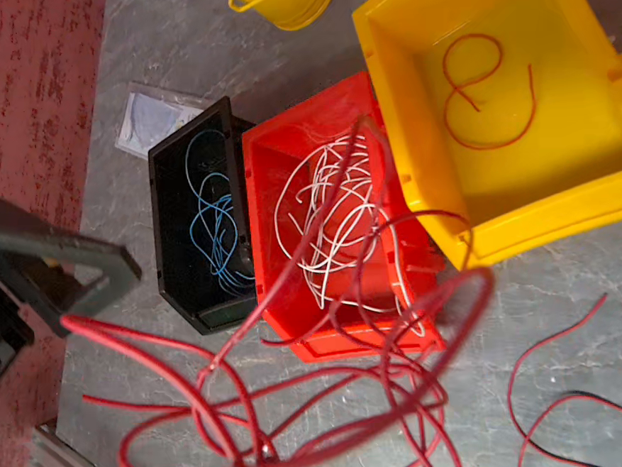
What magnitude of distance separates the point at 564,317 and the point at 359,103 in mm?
183

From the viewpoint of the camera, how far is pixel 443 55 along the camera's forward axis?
1.247 feet

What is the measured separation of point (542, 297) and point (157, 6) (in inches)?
22.71

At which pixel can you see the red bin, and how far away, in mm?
[265,159], 399 mm

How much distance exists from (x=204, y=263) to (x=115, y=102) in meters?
0.329

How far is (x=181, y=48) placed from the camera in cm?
59.0

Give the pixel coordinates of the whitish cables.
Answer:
(330,218)

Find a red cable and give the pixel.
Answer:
(471,99)

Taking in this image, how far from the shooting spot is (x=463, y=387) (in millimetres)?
355

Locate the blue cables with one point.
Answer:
(211, 224)

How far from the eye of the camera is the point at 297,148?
0.419 meters

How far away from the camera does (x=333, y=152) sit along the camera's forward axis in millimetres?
421

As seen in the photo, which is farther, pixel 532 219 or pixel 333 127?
pixel 333 127

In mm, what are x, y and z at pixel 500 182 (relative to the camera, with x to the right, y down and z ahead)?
(129, -34, 350)

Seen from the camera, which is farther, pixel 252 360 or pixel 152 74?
pixel 152 74

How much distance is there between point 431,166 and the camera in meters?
0.331

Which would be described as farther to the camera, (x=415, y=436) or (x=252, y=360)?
(x=252, y=360)

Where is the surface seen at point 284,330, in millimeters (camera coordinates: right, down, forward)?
(-23, 70, 374)

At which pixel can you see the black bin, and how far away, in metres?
[169,173], 0.481 metres

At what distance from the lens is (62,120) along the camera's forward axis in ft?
2.452

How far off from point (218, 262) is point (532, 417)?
301mm

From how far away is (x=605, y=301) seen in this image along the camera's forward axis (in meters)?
0.312
